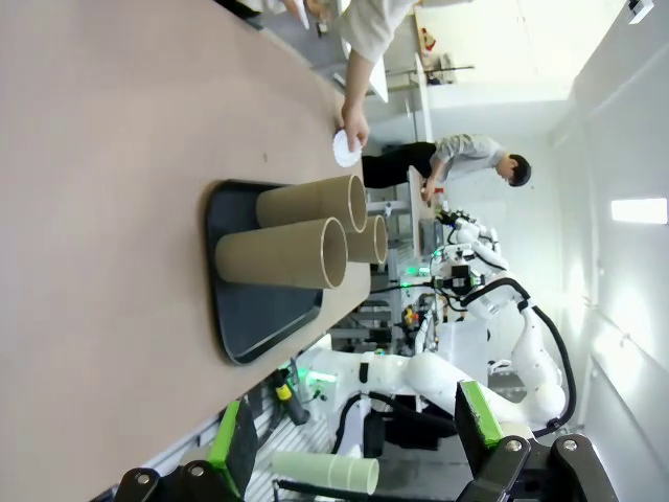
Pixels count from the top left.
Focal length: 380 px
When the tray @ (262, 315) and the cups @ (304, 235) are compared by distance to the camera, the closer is the cups.
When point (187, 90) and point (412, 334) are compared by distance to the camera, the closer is point (187, 90).
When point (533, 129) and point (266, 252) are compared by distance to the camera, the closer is point (266, 252).
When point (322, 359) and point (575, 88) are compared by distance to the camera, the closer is point (322, 359).
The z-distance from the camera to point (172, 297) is 41.4 centimetres.
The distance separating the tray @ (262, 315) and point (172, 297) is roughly 20.1 centimetres.
